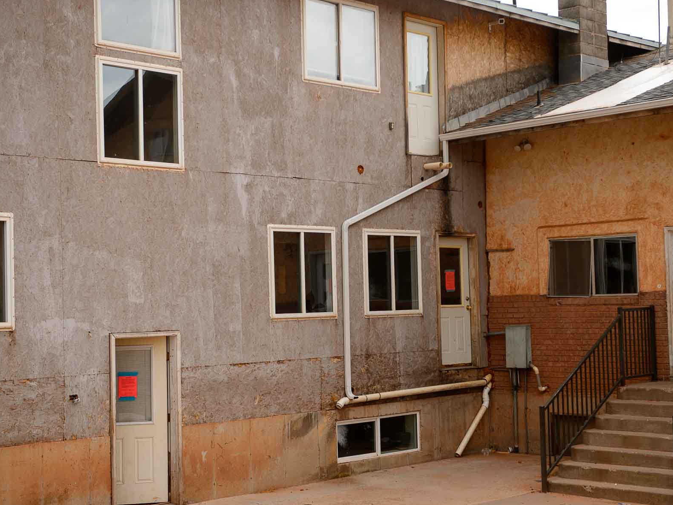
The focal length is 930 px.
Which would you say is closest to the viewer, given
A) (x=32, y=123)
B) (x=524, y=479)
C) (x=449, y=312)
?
(x=32, y=123)

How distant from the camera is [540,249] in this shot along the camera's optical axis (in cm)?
1449

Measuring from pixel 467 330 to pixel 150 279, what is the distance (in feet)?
19.3

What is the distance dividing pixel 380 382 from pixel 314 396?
124cm

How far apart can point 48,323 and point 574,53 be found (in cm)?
1036

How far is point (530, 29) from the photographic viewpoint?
52.8 ft

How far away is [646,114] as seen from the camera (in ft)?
40.5

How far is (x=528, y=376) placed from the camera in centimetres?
1457

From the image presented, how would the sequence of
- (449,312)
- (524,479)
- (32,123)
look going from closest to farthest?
(32,123)
(524,479)
(449,312)

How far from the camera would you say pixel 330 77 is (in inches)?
521

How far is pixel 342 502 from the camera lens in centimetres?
1131

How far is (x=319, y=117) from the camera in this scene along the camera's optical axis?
1302cm

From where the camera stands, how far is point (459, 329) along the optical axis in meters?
14.9

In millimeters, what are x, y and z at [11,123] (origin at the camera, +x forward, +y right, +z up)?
(10163, -3515, 1396)

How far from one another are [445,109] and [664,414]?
18.9ft

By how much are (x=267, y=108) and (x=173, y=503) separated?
5.17 meters

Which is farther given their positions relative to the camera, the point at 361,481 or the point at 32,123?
the point at 361,481

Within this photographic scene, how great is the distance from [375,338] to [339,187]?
2.25 metres

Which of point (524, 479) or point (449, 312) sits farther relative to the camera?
point (449, 312)

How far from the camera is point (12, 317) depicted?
1002 centimetres

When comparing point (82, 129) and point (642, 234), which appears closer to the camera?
point (82, 129)

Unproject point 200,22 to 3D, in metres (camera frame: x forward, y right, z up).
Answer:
(11.76, -1.71, 2.90)

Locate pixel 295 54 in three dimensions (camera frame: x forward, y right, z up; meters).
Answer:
(12.73, -0.56, 2.70)
